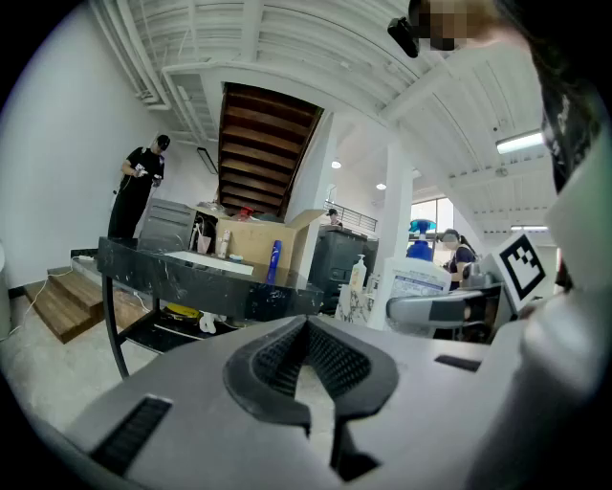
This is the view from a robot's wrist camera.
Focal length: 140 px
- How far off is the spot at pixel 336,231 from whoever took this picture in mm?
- roughly 1481 millimetres
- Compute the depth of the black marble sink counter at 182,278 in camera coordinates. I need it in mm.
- roughly 400 millimetres
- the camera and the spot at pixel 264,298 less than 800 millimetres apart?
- yep
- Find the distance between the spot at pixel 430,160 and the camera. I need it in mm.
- roughly 1720 millimetres
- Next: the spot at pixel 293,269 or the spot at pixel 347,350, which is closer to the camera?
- the spot at pixel 347,350
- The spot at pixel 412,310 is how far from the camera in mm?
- roughly 117 millimetres
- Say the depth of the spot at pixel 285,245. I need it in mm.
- roughly 982 millimetres
